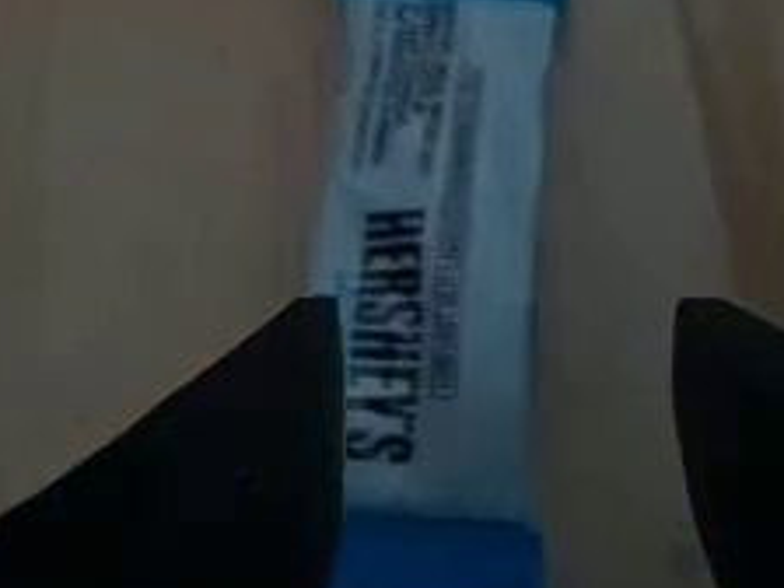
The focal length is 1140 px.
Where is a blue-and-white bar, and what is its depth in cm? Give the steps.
Location: (428, 264)
Edge pixels: (317, 273), (534, 282)
Size in the image = sqrt((534 - 317)^2 + (282 - 273)^2) = 217 px
Real size ≈ 2.6 cm
Depth = focal length * real size / size in the image = 1140 * 2.6 / 217 = 13.7 cm
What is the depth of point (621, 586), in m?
0.130
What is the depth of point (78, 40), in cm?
16.6
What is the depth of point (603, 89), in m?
0.160
